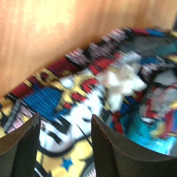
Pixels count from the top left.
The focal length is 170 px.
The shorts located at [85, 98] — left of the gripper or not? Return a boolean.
false

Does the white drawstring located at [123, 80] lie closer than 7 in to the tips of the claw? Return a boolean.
true

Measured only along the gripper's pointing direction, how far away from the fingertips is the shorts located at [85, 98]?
Looks like 1.3 in.

